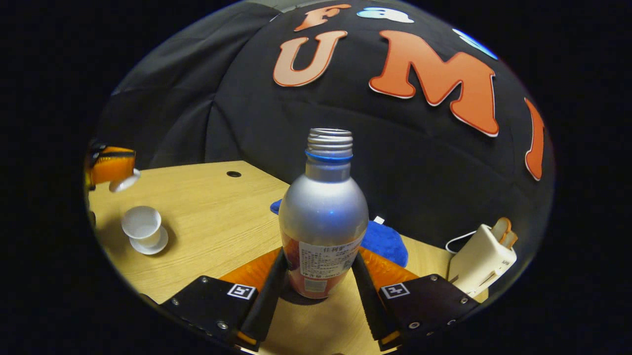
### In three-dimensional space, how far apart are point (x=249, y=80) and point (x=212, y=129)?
31.9 cm

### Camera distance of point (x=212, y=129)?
60.6 cm

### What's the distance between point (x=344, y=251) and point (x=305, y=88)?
48.2 cm

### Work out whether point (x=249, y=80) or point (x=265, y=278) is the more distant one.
point (x=249, y=80)

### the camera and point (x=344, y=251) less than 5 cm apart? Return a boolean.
false

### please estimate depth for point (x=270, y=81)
45.4 cm

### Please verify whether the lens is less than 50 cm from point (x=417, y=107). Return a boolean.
true

